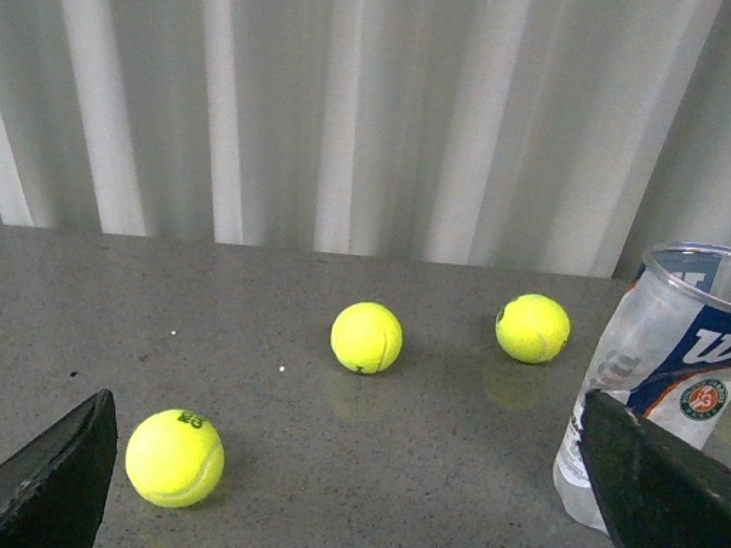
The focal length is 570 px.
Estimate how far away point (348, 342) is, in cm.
52.2
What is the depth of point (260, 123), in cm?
67.4
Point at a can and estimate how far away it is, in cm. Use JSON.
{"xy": [663, 375], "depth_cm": 33.5}
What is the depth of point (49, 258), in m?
0.709
